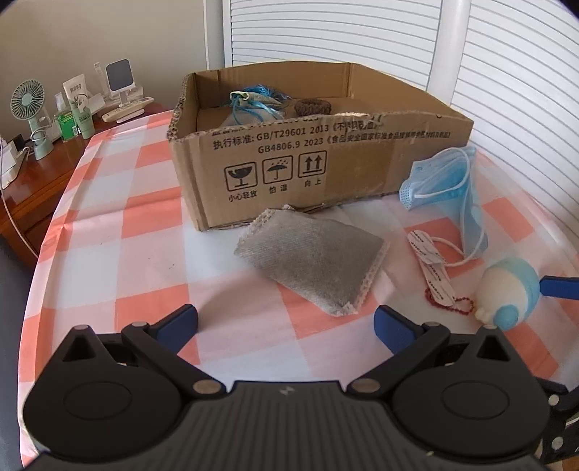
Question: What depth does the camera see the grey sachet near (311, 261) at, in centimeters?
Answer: About 15.8 centimeters.

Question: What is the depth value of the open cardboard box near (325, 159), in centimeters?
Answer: About 17.6 centimeters.

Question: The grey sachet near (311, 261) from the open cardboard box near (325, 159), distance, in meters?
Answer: About 0.070 meters.

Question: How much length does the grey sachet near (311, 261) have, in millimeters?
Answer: About 91 millimeters.

